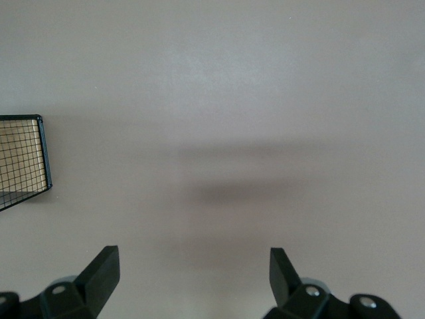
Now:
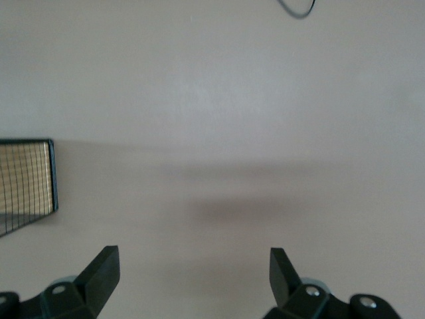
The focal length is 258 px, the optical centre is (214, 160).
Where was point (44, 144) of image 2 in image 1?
[32, 120]
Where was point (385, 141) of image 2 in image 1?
[386, 111]
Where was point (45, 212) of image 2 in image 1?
[38, 189]
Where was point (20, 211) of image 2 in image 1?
[12, 188]
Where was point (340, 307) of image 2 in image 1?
on the gripper
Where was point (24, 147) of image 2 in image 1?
[10, 123]
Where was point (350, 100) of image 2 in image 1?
[351, 68]
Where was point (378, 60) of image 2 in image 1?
[382, 23]
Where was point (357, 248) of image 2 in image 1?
[354, 221]
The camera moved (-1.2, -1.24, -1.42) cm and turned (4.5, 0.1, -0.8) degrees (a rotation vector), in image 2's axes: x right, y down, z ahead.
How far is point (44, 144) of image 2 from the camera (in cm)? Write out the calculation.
In image 1: (32, 120)
Lens distortion: small
Without the rotation = (32, 120) rotated by (-4.5, -0.1, 0.8) degrees = (33, 138)
Shift in x = 33 - 44 = -11 px
Pixels from centre = 33 - 214 = -181 px
Depth = (focal length · move right - pixels from centre · move ahead) / shift = (258 · (-1.2) - (-181) · (-1.42)) / (-11) = (-309.6 - 257.02) / (-11) = -566.62 / (-11) = 51.5 cm
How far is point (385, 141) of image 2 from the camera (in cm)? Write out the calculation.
In image 1: (386, 111)
Lens distortion: small
Without the rotation = (386, 111) rotated by (-4.5, -0.1, 0.8) degrees = (384, 134)
Shift in y = 134 - 141 = -7 px, too small to triangulate
Depth by eye ≈ 50.0 cm
